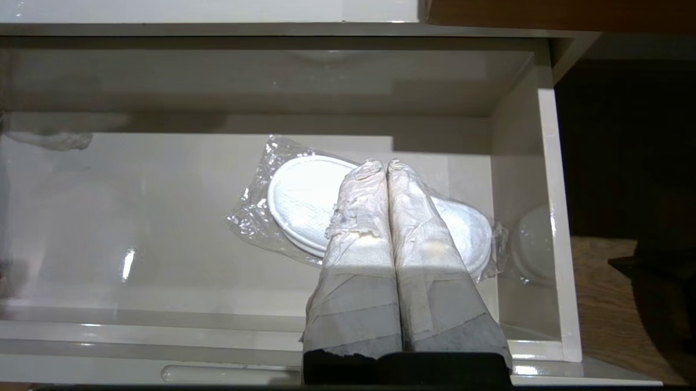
Depth to the spot at 279,63, please. (in cm) Reply in plain English.
Maybe 39.0 centimeters.
what depth is the spot at 82,93 at
(in cm) Reply in plain English.
Its depth is about 47.8 centimeters.
Is the spot at 160,45 nearer to the point the photo was taken from than the spot at 0,248? Yes or no?
Yes
Is the spot at 138,48 farther from the camera than the spot at 610,123, or is it the other way around? Reply in plain English.
It's the spot at 610,123.
How much distance separates the camera from the spot at 274,182? (in cm) Reply in plain English.
About 47.5 centimeters.
